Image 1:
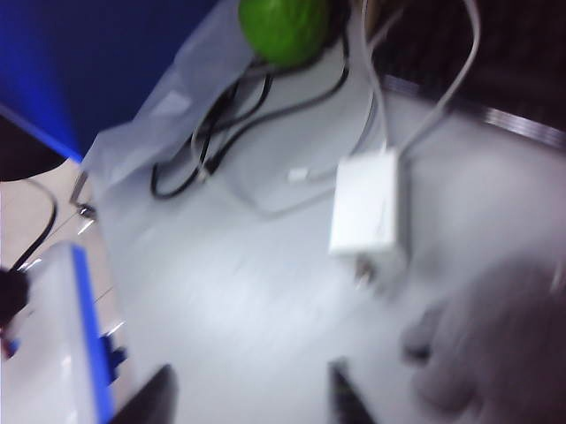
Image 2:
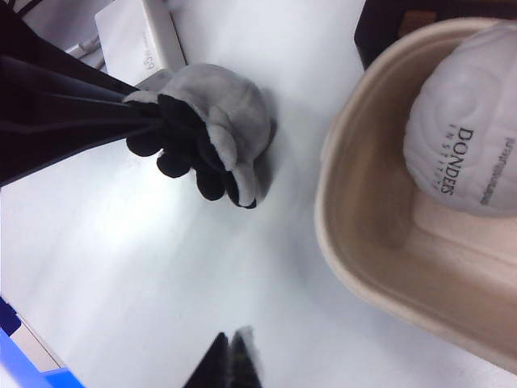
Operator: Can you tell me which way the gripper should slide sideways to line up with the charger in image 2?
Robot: Left.
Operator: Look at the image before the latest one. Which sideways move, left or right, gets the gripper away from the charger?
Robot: Left.
